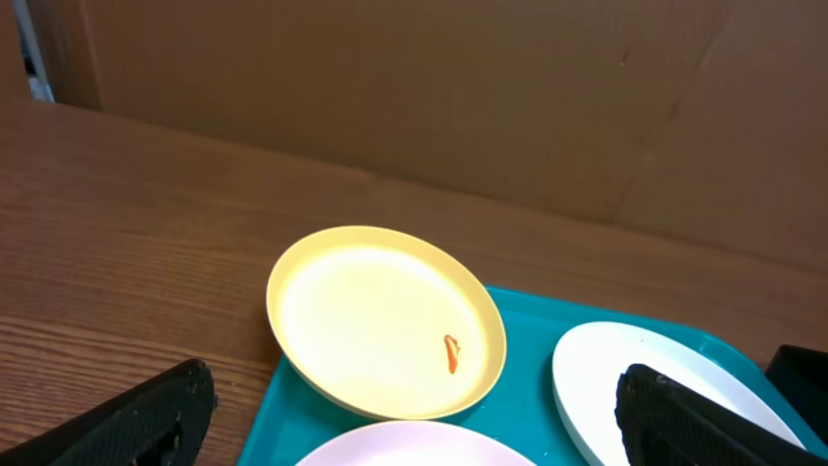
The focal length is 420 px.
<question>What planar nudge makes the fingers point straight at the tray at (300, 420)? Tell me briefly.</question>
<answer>You'd go 7.0 cm left and 14.4 cm down.</answer>
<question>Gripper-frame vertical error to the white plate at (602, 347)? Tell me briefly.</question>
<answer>It's 17.6 cm down.</answer>
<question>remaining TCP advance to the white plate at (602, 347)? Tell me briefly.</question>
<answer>21.3 cm forward.</answer>
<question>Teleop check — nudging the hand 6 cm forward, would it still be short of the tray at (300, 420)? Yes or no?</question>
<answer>yes</answer>
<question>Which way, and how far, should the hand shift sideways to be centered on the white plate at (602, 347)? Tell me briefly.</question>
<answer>My estimate is 16.2 cm right.</answer>
